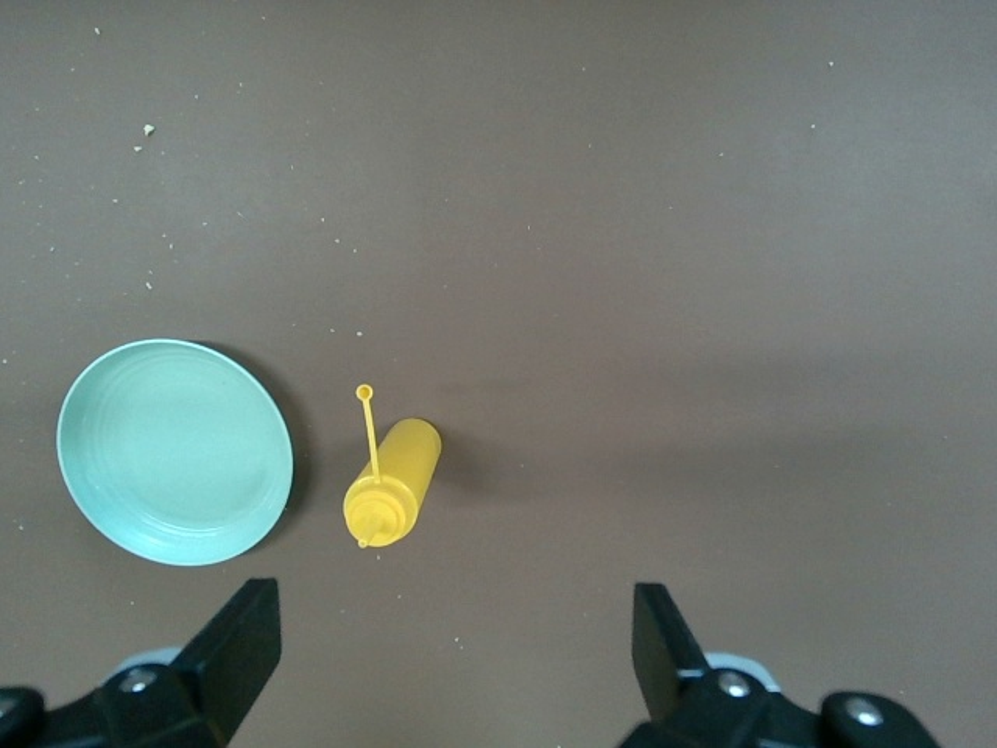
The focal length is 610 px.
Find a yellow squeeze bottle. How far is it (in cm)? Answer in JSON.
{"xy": [382, 502], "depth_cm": 37.0}
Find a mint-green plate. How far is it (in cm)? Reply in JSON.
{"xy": [172, 443], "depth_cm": 51.9}
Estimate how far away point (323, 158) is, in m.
0.475
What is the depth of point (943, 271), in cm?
48.7
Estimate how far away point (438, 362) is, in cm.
50.6
